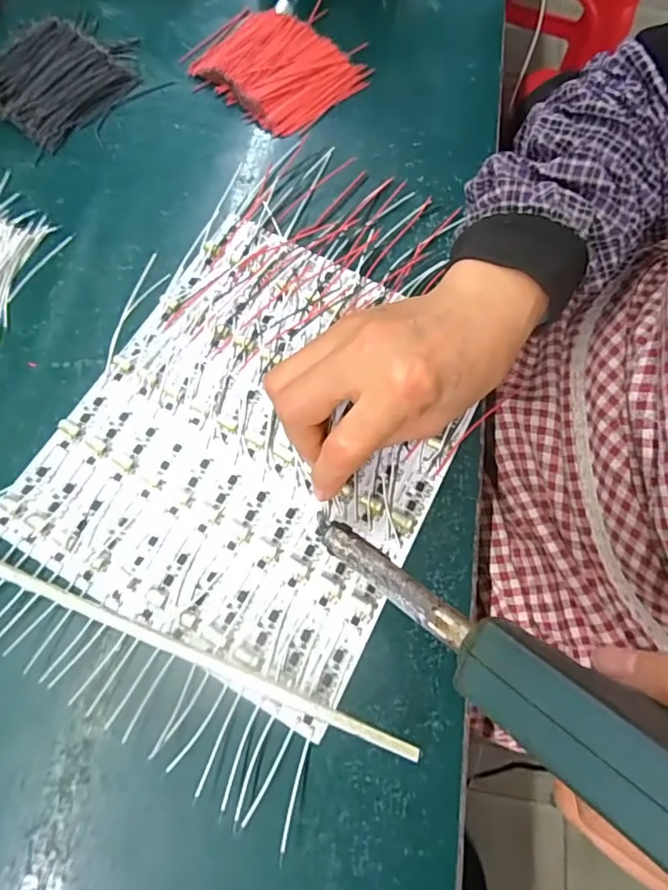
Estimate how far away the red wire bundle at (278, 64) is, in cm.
41.0
